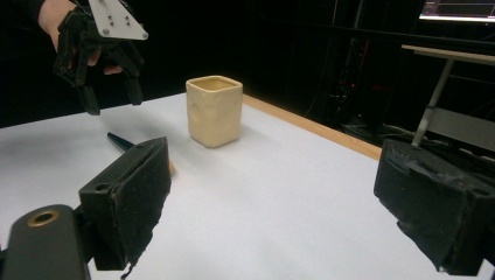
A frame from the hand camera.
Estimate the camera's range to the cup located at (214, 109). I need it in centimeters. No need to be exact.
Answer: Roughly 42 cm
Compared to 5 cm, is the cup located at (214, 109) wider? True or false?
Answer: True
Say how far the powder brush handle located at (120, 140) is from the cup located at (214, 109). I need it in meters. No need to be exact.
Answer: Roughly 0.17 m
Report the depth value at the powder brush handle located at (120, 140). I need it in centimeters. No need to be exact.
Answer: Roughly 44 cm
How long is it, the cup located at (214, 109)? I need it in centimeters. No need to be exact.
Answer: Roughly 14 cm
